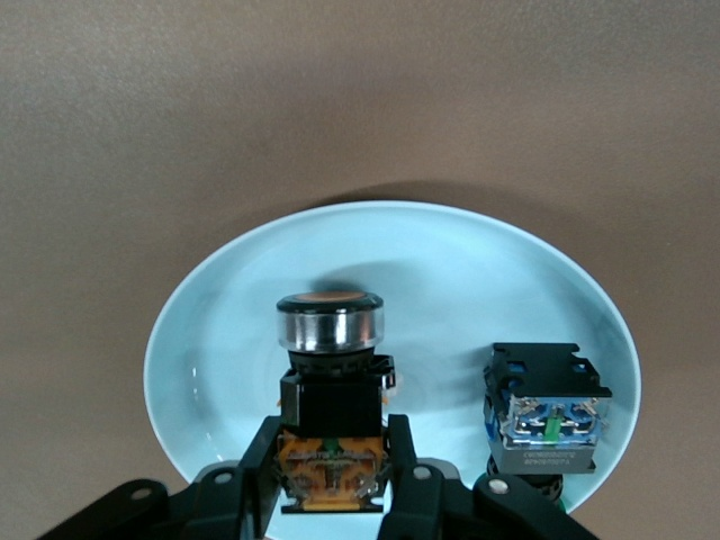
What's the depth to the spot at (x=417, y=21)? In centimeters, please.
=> 12 cm.
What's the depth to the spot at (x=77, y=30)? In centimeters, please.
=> 12 cm.
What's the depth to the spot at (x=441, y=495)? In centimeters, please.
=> 11 cm.
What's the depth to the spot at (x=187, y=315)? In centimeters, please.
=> 16 cm.
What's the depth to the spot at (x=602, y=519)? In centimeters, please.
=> 22 cm.
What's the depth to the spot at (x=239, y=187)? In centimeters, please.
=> 14 cm.
